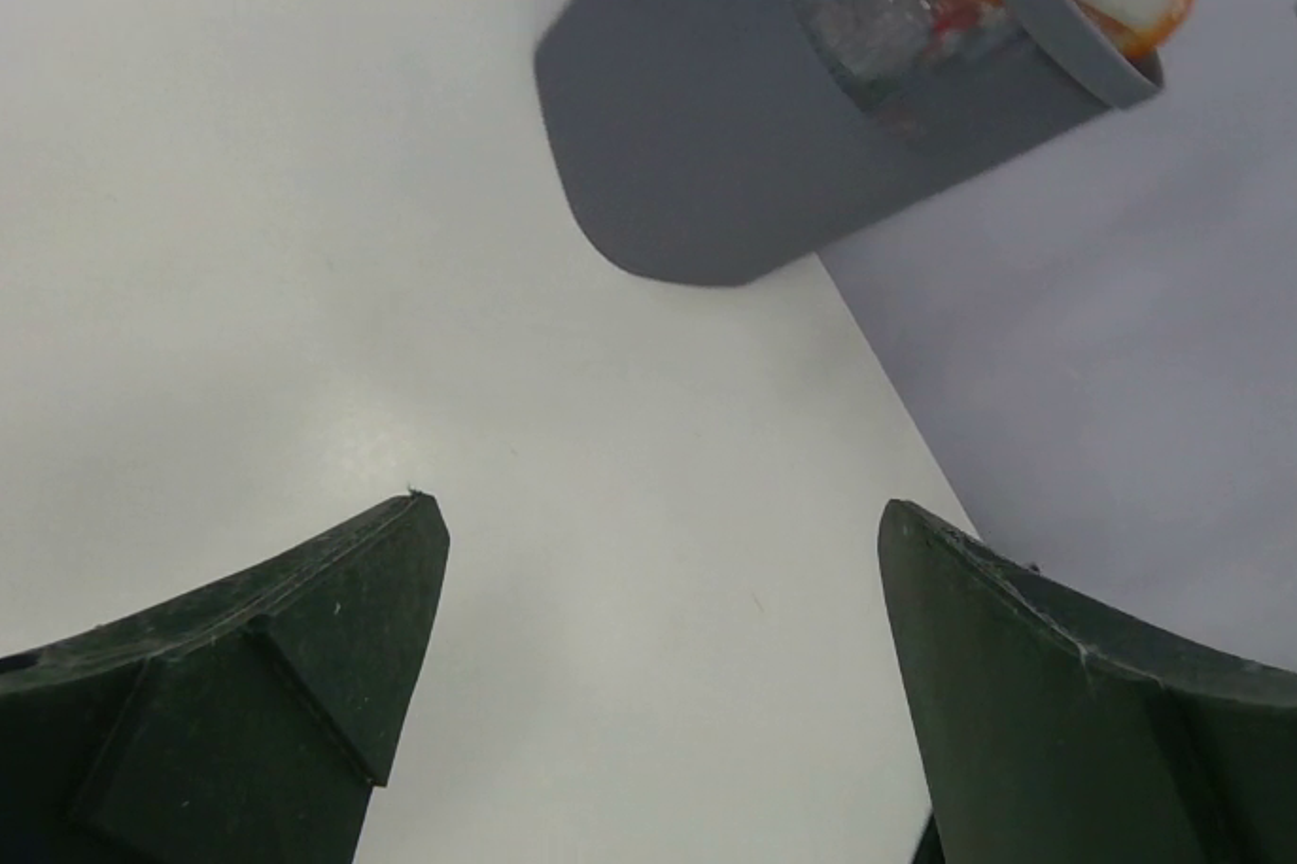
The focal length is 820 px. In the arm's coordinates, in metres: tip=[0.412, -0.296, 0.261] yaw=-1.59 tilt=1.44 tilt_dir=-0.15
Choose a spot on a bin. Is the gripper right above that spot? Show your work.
Bin: at (736, 154)
Where the gripper would land: (237, 691)
Offset right in the image ~ 0.154 m
Offset up in the image ~ 0.296 m
Image right, in the arm's axes = (cos(yaw), sin(yaw)) = (cos(-1.59), sin(-1.59)) = (-0.019, -1.000)
Image up, in the arm's axes = (-sin(yaw), cos(yaw)) = (1.000, -0.019)
Move = offset right * image right + offset up * image up = 0.154 * (-0.019, -1.000) + 0.296 * (1.000, -0.019) = (0.293, -0.160) m
Goal = tip + move = (0.412, -0.296) + (0.293, -0.160) = (0.705, -0.456) m
Distance to move = sqrt(0.293**2 + (-0.160)**2) = 0.334 m
Lined up (within 0.02 m)? 0.334 >= 0.02, so no
